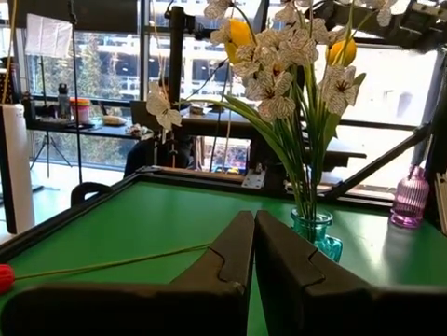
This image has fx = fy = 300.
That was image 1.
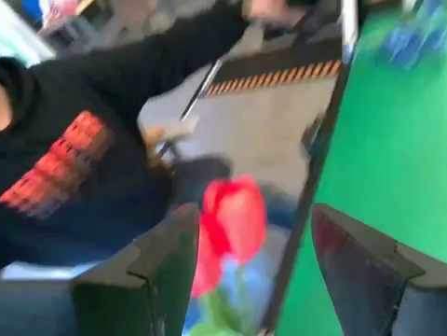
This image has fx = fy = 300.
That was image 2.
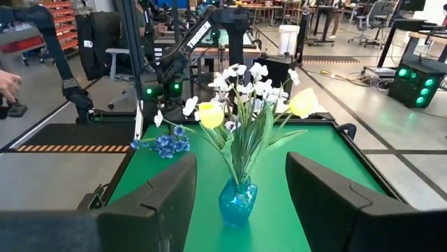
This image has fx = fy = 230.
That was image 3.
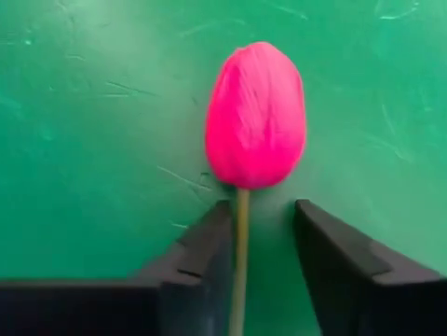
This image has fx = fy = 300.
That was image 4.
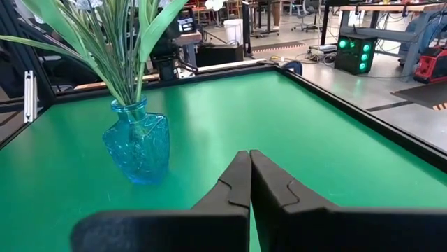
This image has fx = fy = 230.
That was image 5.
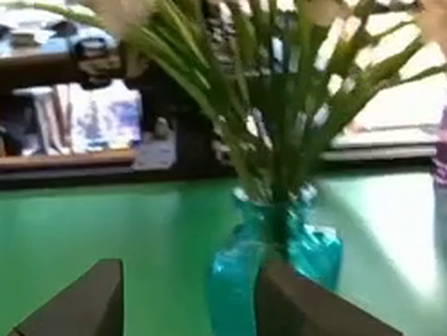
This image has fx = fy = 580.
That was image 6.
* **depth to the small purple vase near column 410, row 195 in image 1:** 2.1 feet.
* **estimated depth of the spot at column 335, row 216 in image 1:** 2.2 feet.
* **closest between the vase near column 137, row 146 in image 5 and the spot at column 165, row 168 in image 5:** The vase near column 137, row 146 in image 5.
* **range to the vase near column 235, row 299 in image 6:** 1.1 feet.
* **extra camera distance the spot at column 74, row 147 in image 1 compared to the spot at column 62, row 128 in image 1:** 4.6 feet.
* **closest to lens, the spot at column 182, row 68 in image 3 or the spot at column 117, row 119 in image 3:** The spot at column 182, row 68 in image 3.
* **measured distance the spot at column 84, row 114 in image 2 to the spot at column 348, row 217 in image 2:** 2.0 feet.
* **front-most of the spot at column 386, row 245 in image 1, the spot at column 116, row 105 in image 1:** The spot at column 386, row 245 in image 1.
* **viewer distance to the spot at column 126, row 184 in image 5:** 1.1 feet.
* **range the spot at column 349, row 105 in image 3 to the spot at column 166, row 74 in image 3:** 9.8 feet.
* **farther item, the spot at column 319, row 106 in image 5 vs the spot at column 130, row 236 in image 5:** The spot at column 319, row 106 in image 5.
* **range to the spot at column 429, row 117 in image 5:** 6.5 feet.
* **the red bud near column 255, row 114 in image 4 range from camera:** 0.3 feet.
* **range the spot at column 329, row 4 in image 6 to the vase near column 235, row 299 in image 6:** 0.5 feet.
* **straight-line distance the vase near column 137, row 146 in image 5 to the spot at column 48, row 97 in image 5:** 1.8 feet.
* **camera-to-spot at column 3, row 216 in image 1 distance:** 7.8 feet.
